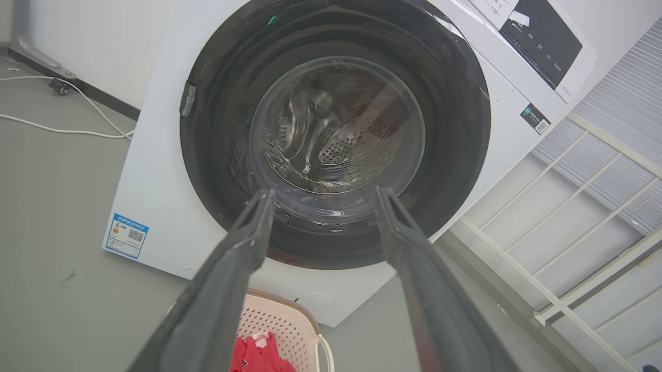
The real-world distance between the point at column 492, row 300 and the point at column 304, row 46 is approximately 1890 millimeters.
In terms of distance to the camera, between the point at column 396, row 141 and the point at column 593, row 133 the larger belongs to the point at column 593, row 133.
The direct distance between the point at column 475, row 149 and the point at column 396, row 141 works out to 129 millimeters.
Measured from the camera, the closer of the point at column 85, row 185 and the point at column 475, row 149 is the point at column 475, row 149.
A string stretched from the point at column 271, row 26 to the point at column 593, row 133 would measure 2047 millimeters.
